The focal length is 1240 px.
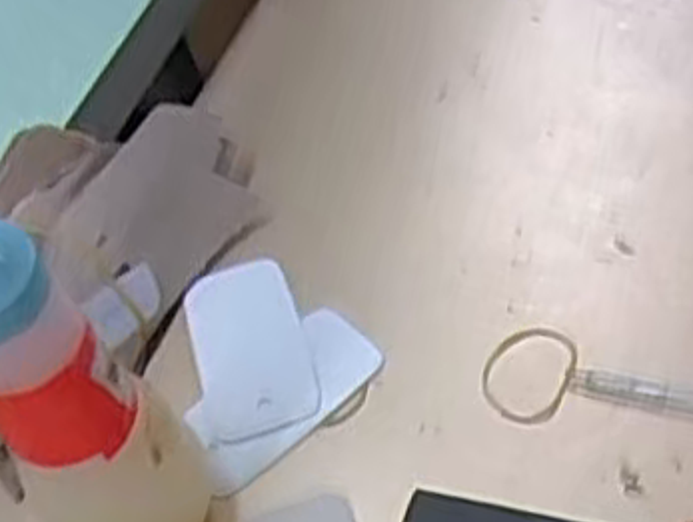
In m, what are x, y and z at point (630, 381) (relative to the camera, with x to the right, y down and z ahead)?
(0.128, 0.054, 0.550)

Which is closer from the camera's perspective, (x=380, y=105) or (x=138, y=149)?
(x=138, y=149)

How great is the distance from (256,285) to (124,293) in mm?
64

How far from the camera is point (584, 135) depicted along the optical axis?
2.129ft

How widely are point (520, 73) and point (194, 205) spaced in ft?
0.640

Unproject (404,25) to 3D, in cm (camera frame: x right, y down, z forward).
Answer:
(3.4, -13.2, 71.7)

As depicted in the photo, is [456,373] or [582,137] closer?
[456,373]

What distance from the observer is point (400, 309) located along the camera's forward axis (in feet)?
1.976

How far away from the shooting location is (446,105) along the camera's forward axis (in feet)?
2.262

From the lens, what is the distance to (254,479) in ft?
1.845

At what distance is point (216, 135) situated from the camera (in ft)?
2.150

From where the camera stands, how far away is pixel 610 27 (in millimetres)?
702

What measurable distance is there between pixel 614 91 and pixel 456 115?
8.6 cm

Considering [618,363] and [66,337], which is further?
[618,363]

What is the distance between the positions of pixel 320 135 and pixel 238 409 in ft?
0.551

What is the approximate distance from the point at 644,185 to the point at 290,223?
181mm

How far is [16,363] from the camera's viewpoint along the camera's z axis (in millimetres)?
446

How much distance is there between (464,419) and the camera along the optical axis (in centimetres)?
55.9

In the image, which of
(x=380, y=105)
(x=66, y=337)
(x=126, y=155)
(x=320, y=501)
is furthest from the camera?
(x=380, y=105)

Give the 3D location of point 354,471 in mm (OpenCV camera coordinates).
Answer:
(3, 94, 552)

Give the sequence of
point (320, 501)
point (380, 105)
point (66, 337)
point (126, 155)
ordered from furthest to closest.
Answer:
point (380, 105) → point (126, 155) → point (320, 501) → point (66, 337)

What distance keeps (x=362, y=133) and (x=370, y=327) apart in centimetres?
12.7

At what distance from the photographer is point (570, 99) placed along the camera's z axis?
26.26 inches
